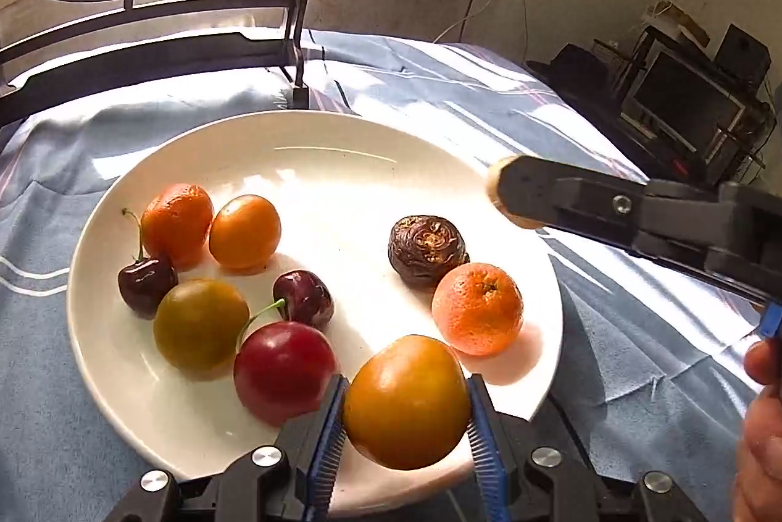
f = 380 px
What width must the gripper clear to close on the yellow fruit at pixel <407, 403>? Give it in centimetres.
3.8 cm
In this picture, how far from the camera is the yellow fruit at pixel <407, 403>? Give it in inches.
3.8 in
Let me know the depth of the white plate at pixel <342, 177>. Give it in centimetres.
25.2 cm
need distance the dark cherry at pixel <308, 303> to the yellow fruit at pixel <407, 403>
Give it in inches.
3.2 in
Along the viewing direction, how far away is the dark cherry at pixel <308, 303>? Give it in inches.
6.4 in
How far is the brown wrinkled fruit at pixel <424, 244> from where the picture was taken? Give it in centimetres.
20.0 cm
